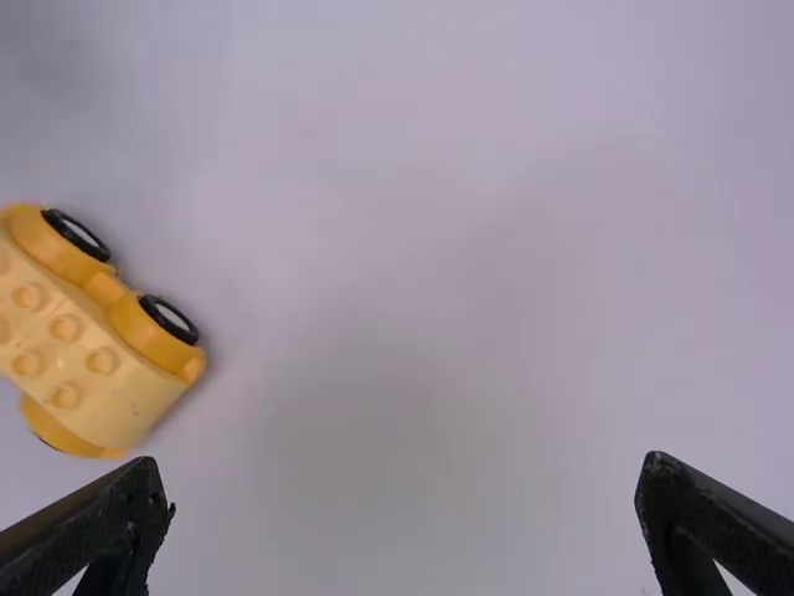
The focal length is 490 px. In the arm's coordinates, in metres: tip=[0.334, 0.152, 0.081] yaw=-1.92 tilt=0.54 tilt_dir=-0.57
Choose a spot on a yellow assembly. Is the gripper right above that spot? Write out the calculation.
Yellow assembly: at (101, 354)
Spot straight below the gripper: (368, 403)
Error right in the picture ≈ -0.092 m
Error up in the picture ≈ 0.023 m
Picture right, in the arm's axes = (cos(yaw), sin(yaw)) = (cos(-1.92), sin(-1.92)) = (-0.342, -0.940)
Picture up, in the arm's axes = (-sin(yaw), cos(yaw)) = (0.940, -0.342)
Move = error right * picture right + error up * picture up = -0.092 * (-0.342, -0.940) + 0.023 * (0.940, -0.342) = (0.053, 0.079) m
Goal = tip + move = (0.334, 0.152) + (0.053, 0.079) = (0.387, 0.231) m
Length of the move = sqrt(0.053^2 + 0.079^2) = 0.095 m
Lined up (within 0.02 m)? 0.095 >= 0.02, so no
